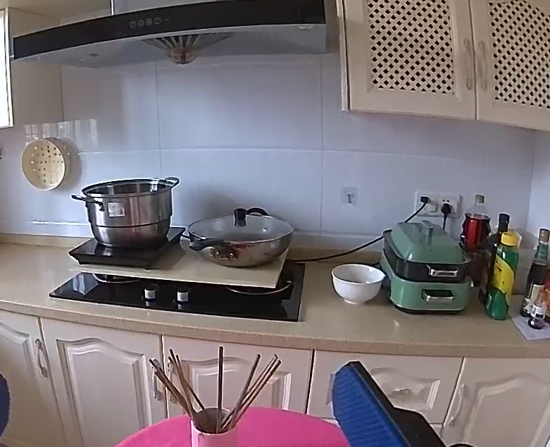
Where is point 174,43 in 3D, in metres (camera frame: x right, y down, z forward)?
(-0.285, -0.557, 1.227)

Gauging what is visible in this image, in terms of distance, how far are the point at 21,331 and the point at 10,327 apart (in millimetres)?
47

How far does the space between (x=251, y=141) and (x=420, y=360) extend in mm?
934

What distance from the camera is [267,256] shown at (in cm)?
127.5

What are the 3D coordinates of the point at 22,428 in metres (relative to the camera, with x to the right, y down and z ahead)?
(-0.920, 0.782, 1.298)

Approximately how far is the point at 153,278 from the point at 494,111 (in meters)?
1.115

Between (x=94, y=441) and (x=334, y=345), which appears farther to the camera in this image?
(x=94, y=441)

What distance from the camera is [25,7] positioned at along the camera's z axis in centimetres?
120.7

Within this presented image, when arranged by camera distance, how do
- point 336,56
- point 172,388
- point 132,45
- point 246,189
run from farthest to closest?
point 246,189 > point 336,56 > point 132,45 > point 172,388

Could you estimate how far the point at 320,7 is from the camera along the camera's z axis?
92.9 cm

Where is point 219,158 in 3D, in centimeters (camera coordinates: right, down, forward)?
(-19.9, -23.9, 156.8)

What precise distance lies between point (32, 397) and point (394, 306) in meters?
1.234

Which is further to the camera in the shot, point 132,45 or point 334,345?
point 132,45

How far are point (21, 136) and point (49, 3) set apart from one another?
0.649 m

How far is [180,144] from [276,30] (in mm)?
668

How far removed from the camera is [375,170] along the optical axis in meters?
1.520

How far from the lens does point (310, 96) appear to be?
4.867 feet

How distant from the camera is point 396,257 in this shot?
1.207 m

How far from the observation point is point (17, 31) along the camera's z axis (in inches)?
48.80

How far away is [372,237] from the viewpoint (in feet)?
5.153

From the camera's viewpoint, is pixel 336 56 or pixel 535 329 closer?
pixel 535 329

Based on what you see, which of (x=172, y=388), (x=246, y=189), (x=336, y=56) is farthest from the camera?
(x=246, y=189)

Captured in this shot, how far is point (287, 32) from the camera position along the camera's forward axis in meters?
1.062
